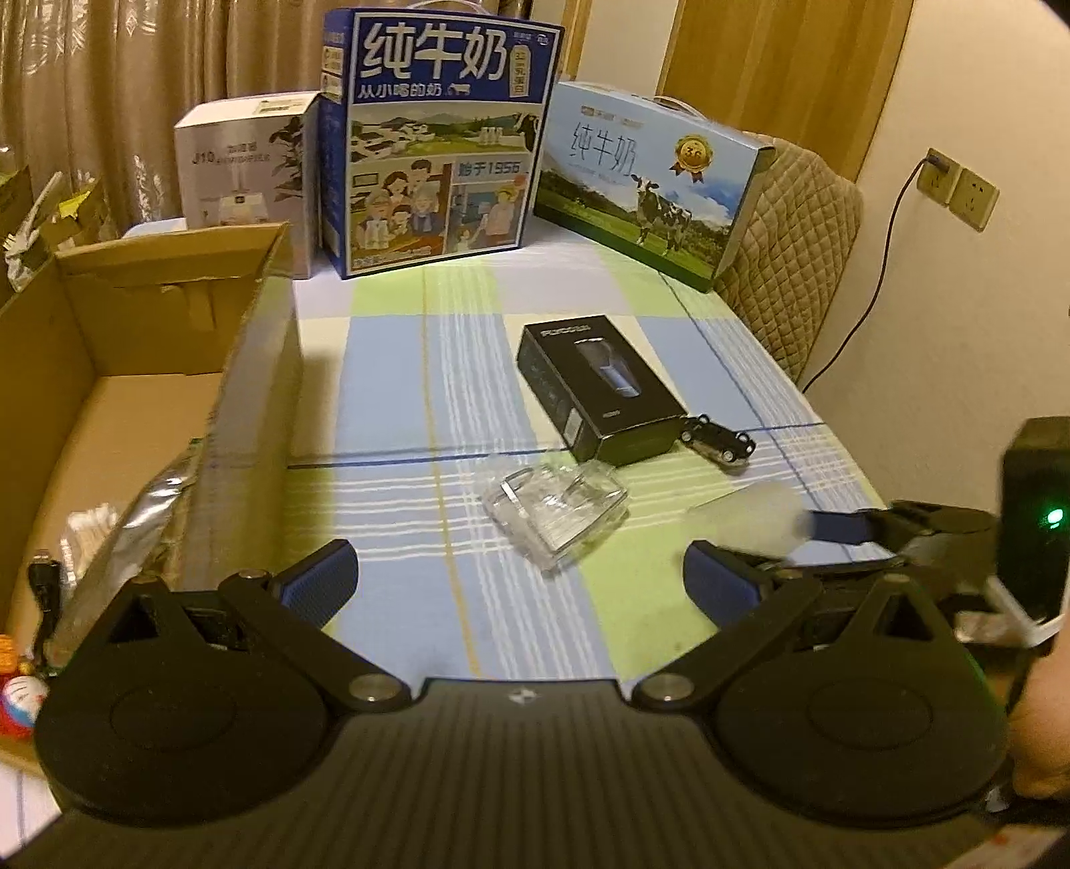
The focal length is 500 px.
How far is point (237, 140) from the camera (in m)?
0.344
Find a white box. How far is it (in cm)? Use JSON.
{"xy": [247, 174], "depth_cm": 37.2}
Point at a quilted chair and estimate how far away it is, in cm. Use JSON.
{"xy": [795, 246], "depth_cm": 77.3}
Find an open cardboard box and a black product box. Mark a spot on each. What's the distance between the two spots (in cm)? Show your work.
Open cardboard box: pixel (134, 374), depth ~ 33.2 cm
Black product box: pixel (598, 392), depth ~ 35.0 cm
Gap across the image ~ 38.7 cm
Depth gap = 35.0 - 33.2 = 1.8 cm
Distance = sqrt(gap across the image**2 + depth gap**2) = sqrt(38.7**2 + 1.8**2) = 38.7 cm
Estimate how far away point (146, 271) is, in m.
0.275
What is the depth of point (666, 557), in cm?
31.1
